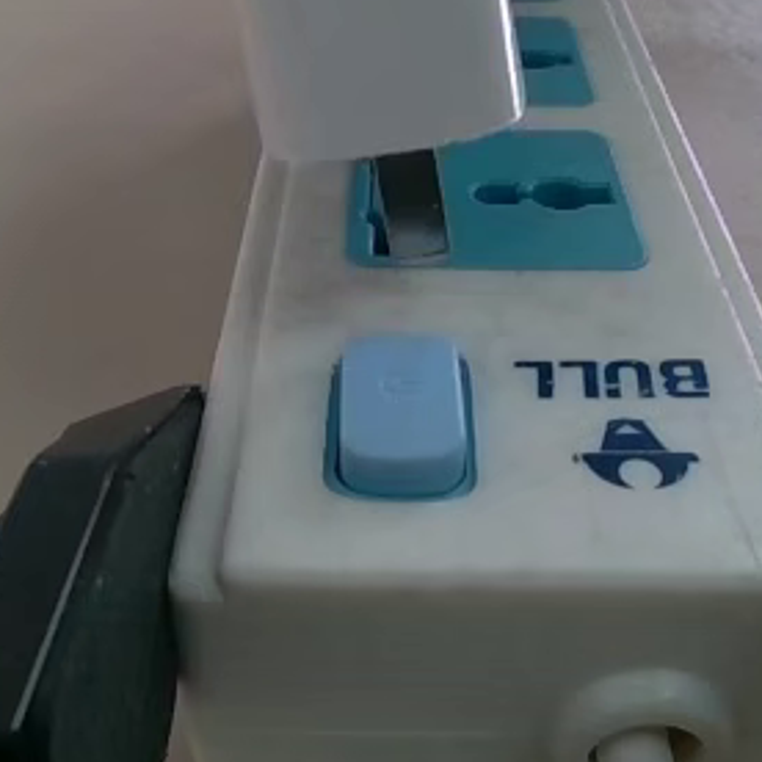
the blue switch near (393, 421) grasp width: 1.2 centimetres.
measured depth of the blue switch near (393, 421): 9.3 centimetres.
